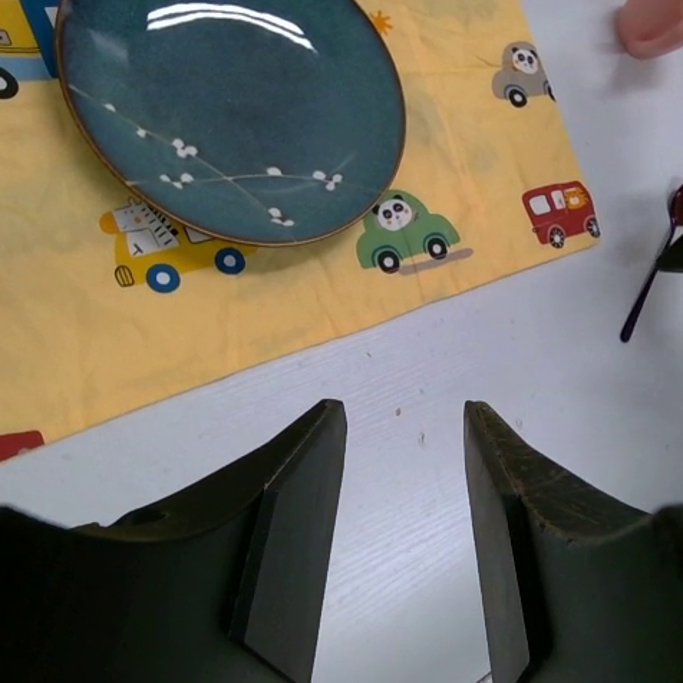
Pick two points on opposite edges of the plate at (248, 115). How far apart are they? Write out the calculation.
Real size ≈ 20.6 cm
Edge pixels: (76, 121), (405, 121)
Apparent size = 405 − 76 = 329 px
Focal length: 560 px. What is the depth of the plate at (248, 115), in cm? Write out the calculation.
Depth = focal length × real size / apparent size = 560 × 20.6 / 329 = 35.1 cm
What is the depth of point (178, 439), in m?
0.333
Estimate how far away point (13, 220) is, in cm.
30.6
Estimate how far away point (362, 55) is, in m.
0.400
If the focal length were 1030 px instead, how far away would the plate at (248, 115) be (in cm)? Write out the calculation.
Depth = focal length × real size / apparent size = 1030 × 20.6 / 329 = 64.5 cm
